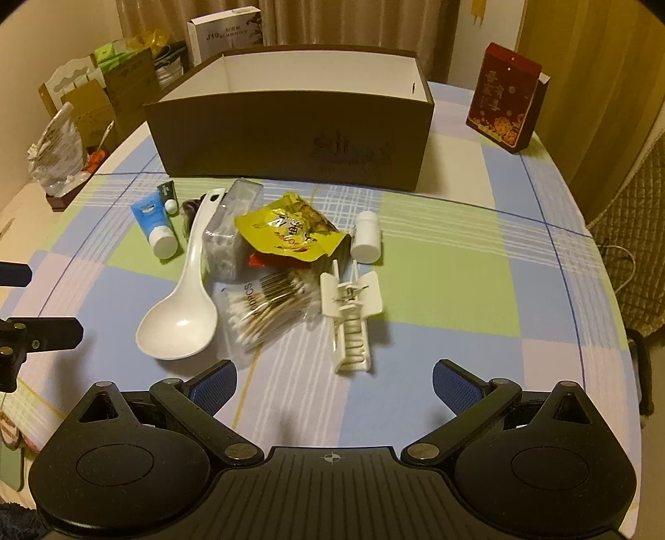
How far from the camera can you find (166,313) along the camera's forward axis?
0.237 meters

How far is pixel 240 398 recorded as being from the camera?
0.216 m

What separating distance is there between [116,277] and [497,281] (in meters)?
0.399

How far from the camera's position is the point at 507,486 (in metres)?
0.042

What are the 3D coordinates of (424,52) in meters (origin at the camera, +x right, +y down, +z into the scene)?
(0.442, -1.125, 1.123)

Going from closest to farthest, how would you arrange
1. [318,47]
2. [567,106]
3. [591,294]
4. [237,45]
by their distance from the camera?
[591,294]
[318,47]
[237,45]
[567,106]

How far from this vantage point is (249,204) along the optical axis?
0.262 meters

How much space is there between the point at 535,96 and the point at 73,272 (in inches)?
26.77

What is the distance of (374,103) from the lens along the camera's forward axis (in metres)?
0.264

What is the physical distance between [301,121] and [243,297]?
19.3 cm

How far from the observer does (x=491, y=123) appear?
0.417m

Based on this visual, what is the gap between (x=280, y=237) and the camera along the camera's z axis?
25.2cm

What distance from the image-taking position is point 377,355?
0.778 feet

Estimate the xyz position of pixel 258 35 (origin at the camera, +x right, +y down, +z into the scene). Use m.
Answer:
(-0.147, -0.505, 0.457)

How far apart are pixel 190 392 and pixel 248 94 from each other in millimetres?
297

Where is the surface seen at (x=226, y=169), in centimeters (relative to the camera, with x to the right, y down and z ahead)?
(-13.5, -15.0, 36.0)

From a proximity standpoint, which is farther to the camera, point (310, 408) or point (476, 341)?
point (476, 341)

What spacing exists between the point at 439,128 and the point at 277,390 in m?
0.466

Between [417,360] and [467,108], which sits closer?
[417,360]

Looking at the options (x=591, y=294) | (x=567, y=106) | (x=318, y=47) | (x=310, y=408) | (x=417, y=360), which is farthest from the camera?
(x=567, y=106)

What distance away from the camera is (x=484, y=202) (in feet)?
1.136

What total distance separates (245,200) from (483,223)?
0.259 metres

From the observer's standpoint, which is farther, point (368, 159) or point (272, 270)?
point (368, 159)
